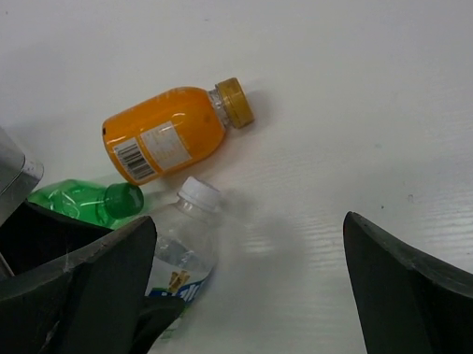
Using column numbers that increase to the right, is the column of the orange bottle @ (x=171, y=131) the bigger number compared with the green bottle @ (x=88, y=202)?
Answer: yes
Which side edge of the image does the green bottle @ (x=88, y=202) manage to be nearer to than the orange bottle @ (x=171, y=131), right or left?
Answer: left
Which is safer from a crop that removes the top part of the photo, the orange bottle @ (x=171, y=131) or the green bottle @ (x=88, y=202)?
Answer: the green bottle
